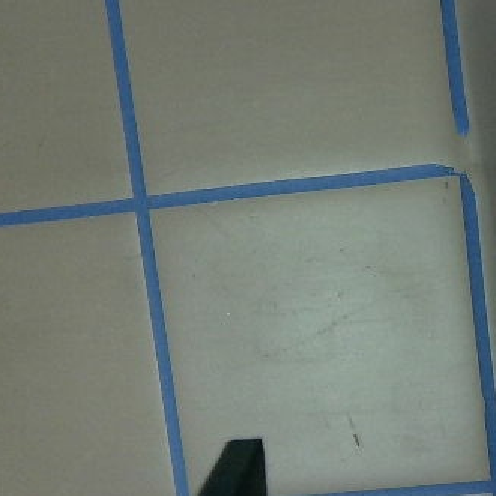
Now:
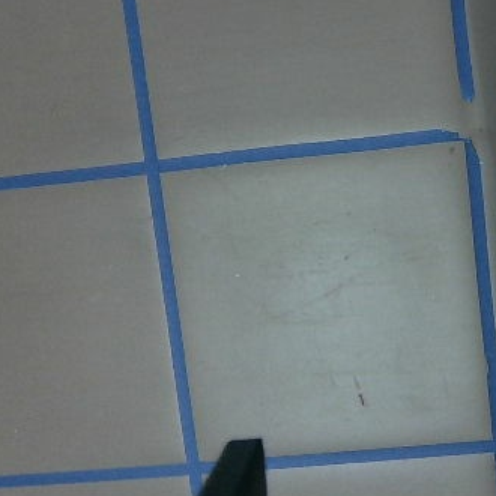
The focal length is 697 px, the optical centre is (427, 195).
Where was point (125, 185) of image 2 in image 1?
[113, 223]
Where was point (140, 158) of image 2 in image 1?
[129, 195]
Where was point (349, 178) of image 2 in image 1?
[342, 214]
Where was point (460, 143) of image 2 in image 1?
[455, 178]
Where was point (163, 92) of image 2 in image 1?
[151, 127]
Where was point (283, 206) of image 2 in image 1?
[275, 243]
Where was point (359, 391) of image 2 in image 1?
[354, 431]
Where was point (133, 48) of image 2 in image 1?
[121, 83]
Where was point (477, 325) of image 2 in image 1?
[474, 363]
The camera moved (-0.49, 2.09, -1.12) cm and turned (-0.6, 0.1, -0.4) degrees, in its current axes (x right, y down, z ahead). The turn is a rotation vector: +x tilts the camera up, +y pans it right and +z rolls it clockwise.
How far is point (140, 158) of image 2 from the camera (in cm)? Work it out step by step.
Match in image 1: (129, 195)
Lens distortion: small
Without the rotation = (129, 195) rotated by (0.6, -0.1, 0.4) degrees = (128, 186)
Parallax in y = 186 - 158 = 28 px
Pixels from centre = 186 - 195 = -9 px
Depth = (focal length · move down - pixels from centre · move ahead) / parallax = (697 · 2.09 - (-9) · (-1.12)) / 28 = (1456.73 - 10.08) / 28 = 1446.65 / 28 = 51.7 cm
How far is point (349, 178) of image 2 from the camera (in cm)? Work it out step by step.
Match in image 1: (342, 214)
Lens distortion: small
Without the rotation = (342, 214) rotated by (0.6, -0.1, 0.4) degrees = (341, 206)
Parallax in y = 206 - 178 = 28 px
Pixels from centre = 206 - 195 = 11 px
Depth = (focal length · move down - pixels from centre · move ahead) / parallax = (697 · 2.09 - 11 · (-1.12)) / 28 = (1456.73 - (-12.32)) / 28 = 1469.05 / 28 = 52.5 cm
